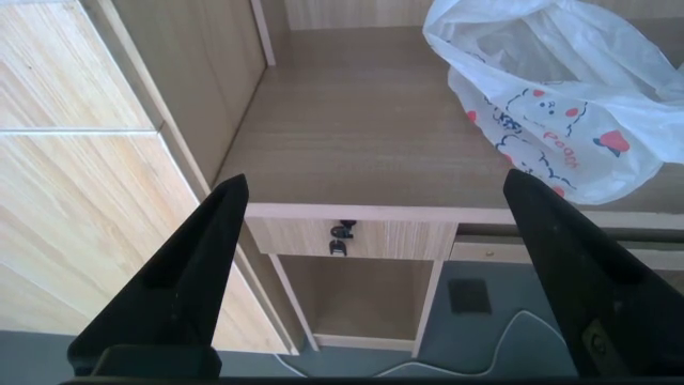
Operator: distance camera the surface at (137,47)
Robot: 302 millimeters
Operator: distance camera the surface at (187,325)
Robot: 86 millimeters
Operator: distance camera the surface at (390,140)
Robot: 477 millimeters
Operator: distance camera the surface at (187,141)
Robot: 388 millimeters
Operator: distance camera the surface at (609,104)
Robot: 325 millimeters
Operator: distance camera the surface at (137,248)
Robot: 527 millimeters
